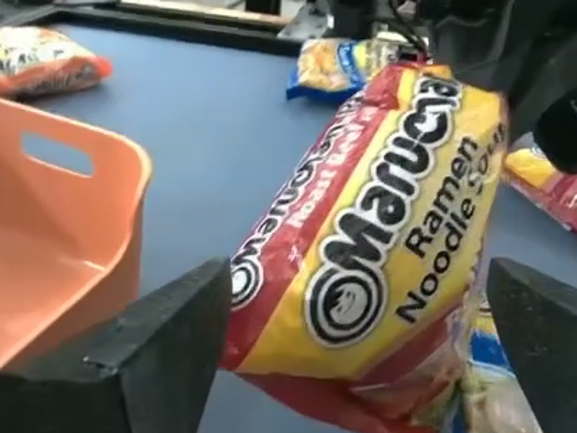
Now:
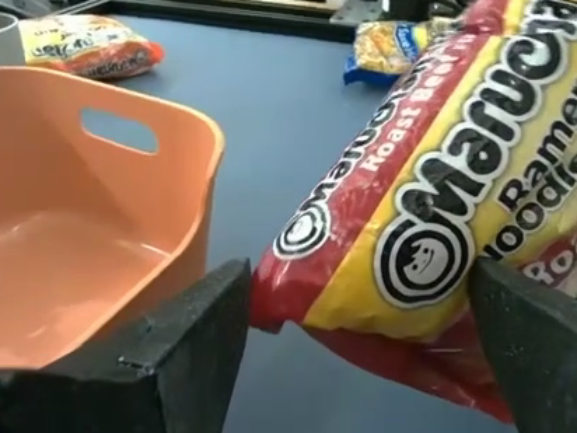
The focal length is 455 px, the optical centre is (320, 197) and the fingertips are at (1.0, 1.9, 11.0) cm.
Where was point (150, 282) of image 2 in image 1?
[84, 295]
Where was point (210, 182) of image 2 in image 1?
[139, 205]
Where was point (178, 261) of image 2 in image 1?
[111, 275]
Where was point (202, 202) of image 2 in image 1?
[132, 222]
